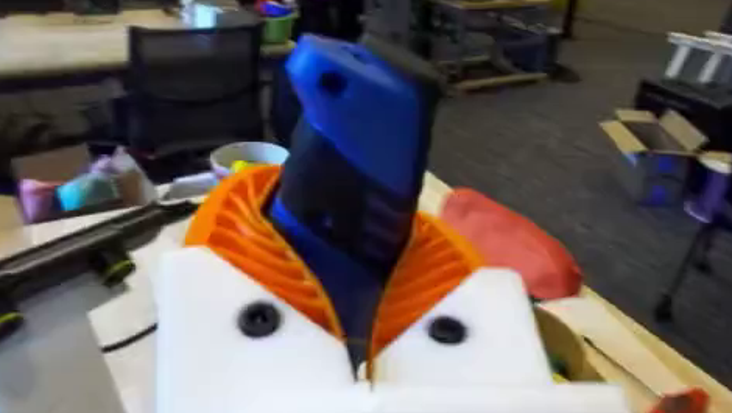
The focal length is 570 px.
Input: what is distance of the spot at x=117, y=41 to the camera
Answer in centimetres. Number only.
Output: 220.8
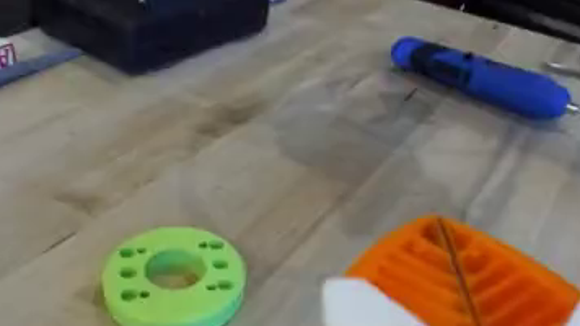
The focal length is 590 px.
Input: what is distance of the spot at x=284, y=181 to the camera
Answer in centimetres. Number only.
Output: 50.7
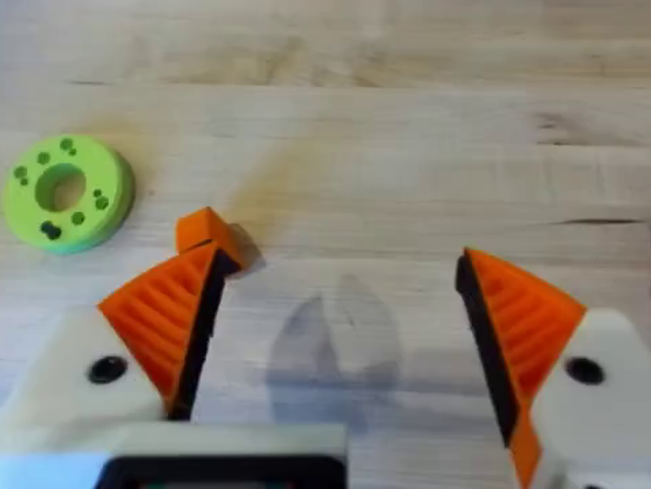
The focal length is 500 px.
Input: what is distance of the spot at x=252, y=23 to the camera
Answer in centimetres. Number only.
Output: 41.3
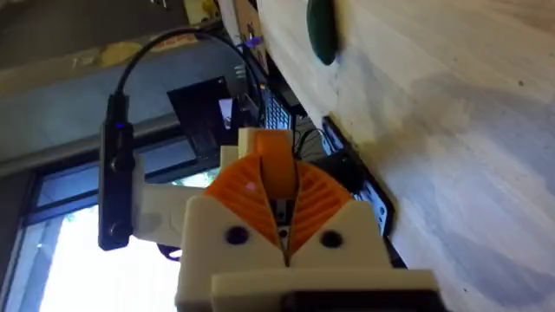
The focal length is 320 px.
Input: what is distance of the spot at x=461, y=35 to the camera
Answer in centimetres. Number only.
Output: 20.8
